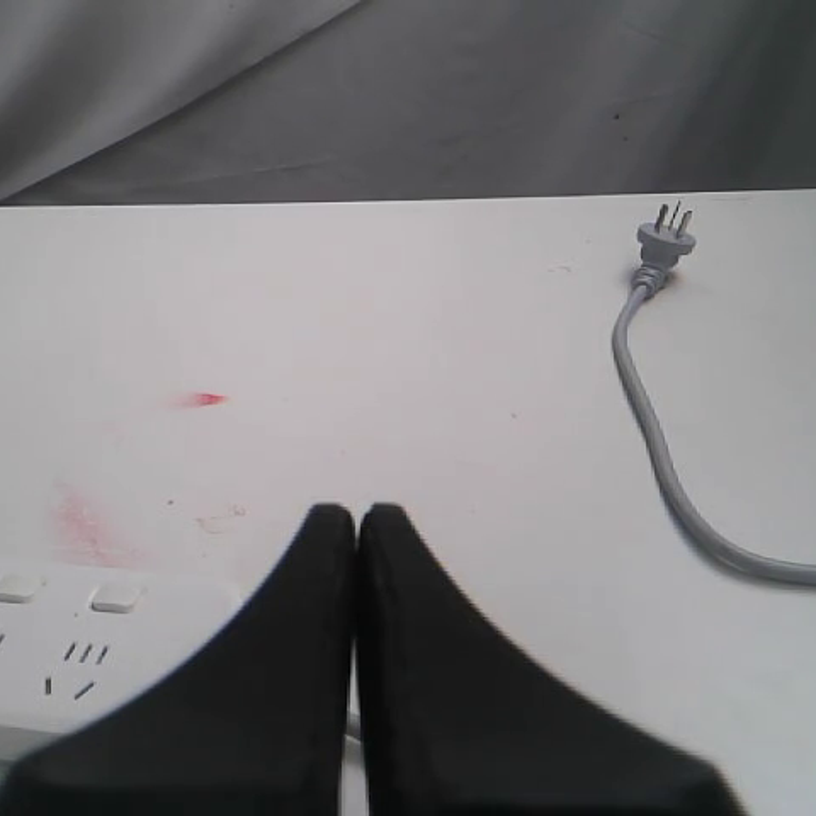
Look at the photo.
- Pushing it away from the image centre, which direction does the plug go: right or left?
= right
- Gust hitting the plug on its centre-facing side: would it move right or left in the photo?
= right
